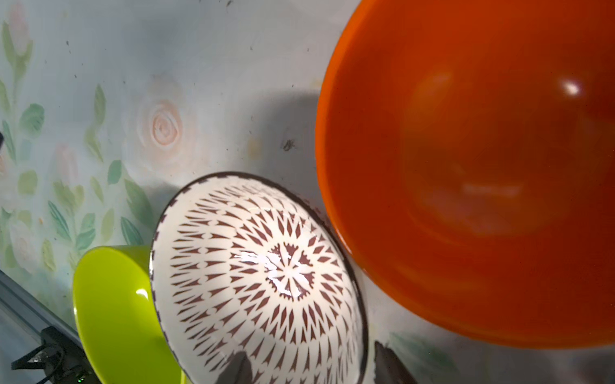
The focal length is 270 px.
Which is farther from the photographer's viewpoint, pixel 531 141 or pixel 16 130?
pixel 16 130

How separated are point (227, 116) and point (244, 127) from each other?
1.5 centimetres

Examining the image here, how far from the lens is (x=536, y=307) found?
8.5 centimetres

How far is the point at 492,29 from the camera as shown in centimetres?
9.7

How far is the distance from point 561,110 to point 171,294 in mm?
194

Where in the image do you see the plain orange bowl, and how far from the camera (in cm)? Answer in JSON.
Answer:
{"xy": [505, 142], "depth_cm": 11.0}

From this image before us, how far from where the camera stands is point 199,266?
0.526ft

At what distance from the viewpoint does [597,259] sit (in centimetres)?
8.5

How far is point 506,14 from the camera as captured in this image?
3.67 inches

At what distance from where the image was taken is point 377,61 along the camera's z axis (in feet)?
0.317

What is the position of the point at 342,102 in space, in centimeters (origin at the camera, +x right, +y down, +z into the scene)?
(1.2, -2.8, 9.5)

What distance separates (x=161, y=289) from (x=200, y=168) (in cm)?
8.3

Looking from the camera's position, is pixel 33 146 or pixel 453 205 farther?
pixel 33 146

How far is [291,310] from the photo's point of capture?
0.162 metres

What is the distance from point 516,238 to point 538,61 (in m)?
0.060

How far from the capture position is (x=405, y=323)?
14.9 cm

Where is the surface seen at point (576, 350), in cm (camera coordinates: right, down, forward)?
(11.9, 6.6, 11.9)

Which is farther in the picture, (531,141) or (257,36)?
(257,36)
